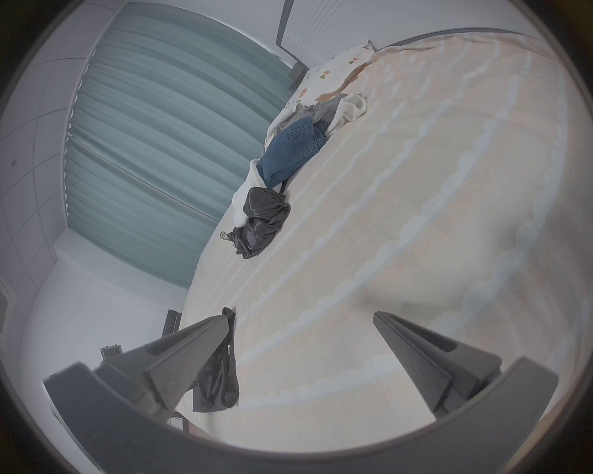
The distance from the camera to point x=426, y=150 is 13.3cm.
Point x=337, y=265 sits 17.4cm from the camera.
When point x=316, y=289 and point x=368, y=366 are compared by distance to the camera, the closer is point x=368, y=366.
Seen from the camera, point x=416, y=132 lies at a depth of 14.9cm.
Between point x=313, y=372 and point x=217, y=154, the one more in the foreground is point x=313, y=372.
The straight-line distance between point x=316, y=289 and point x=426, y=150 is 20.4cm.
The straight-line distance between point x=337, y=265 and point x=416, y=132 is 19.8cm.
